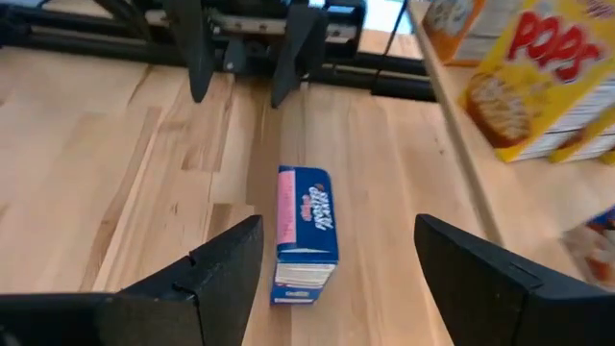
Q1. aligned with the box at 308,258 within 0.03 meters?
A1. no

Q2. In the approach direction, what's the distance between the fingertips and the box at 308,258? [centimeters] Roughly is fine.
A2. 7 centimeters

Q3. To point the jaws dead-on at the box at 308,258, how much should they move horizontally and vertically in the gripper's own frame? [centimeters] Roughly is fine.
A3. 1 centimeter left, 6 centimeters down

